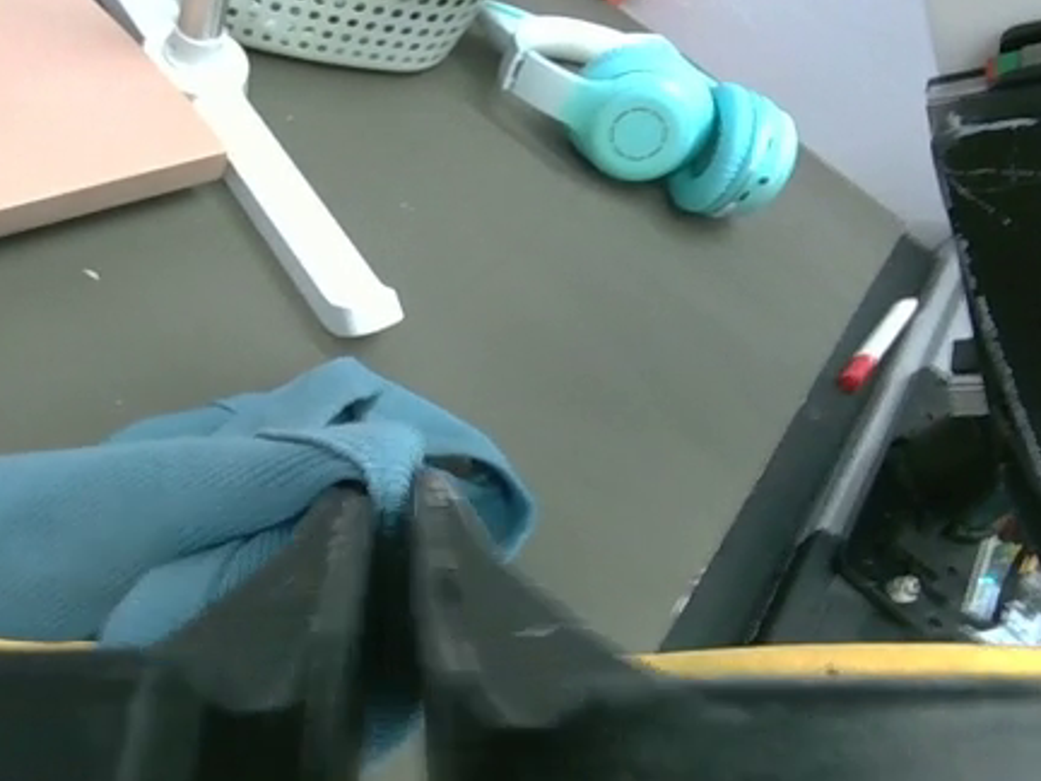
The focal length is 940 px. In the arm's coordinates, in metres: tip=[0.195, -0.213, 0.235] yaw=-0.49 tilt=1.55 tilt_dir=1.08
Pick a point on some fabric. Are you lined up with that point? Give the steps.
Fabric: at (107, 541)
Spot straight below the gripper: (389, 494)
Offset right in the image ≈ -0.041 m
Offset up in the image ≈ -0.002 m
Image right, in the arm's axes = (cos(yaw), sin(yaw)) = (cos(-0.49), sin(-0.49)) = (0.882, -0.471)
Image up, in the arm's axes = (-sin(yaw), cos(yaw)) = (0.471, 0.882)
Move = offset right × image right + offset up × image up = -0.041 × (0.882, -0.471) + (-0.002) × (0.471, 0.882) = (-0.037, 0.018) m
Goal = tip + move = (0.195, -0.213) + (-0.037, 0.018) = (0.158, -0.195) m
Distance to move = √((-0.037)² + 0.018²) = 0.041 m
Lined up (within 0.02 m)? 0.041 ≥ 0.02, so no
